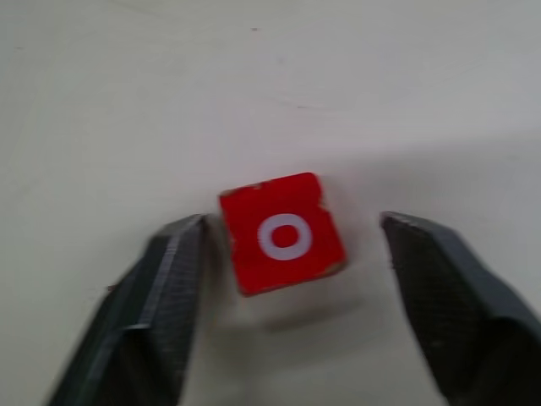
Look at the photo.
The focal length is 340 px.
**Is the red block small enough across to fit a 60 millimetres opening?**
yes

**what depth is the red block at
Report lengths in millimetres.**
98

